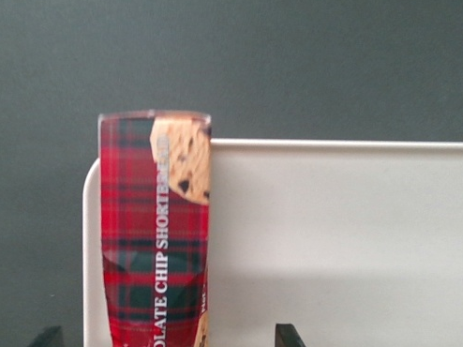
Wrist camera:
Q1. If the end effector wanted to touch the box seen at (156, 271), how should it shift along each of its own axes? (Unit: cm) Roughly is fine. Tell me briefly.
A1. Move the gripper 0cm left, 3cm up and 1cm back.

